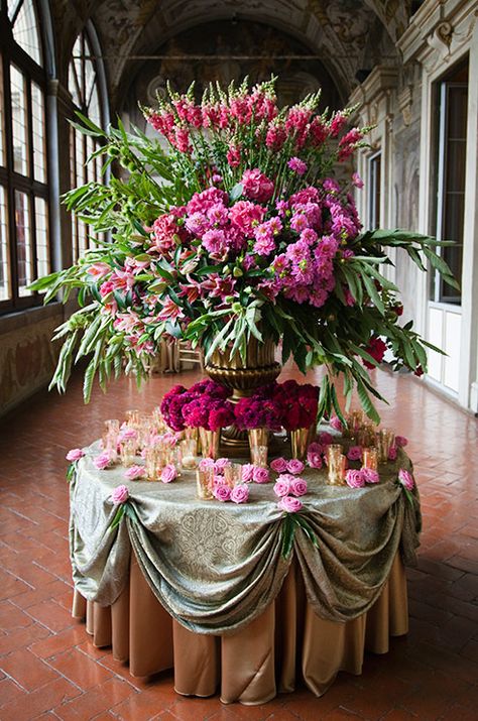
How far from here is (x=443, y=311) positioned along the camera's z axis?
8.78 metres

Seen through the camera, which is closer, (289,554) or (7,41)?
(289,554)

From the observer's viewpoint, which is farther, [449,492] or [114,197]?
[449,492]

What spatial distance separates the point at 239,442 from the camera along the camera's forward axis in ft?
9.39

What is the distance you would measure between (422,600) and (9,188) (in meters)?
6.89

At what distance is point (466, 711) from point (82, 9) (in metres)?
11.8

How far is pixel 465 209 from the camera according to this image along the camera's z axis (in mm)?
7688

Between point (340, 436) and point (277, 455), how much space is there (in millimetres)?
417

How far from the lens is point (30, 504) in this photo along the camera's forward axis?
183 inches

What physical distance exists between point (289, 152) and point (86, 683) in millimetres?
2217

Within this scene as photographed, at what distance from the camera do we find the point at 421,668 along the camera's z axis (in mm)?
2709

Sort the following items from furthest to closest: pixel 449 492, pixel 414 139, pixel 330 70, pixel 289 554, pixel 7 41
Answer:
pixel 330 70 → pixel 414 139 → pixel 7 41 → pixel 449 492 → pixel 289 554

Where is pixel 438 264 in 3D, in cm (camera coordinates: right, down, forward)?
(72, -35, 239)

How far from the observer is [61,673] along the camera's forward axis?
2.69 meters

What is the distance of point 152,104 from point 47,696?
15.6 metres

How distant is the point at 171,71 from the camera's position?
16.1m

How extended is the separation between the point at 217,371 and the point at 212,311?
1.27 ft

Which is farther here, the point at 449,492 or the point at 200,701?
the point at 449,492

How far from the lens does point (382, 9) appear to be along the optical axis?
10734 millimetres

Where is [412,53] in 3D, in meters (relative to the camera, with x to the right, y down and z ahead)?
(2.45, -4.33, 9.32)

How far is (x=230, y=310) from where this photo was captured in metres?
2.27

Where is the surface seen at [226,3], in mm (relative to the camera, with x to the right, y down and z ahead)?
(-293, -8306, 15367)

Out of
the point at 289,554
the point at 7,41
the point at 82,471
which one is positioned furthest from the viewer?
the point at 7,41
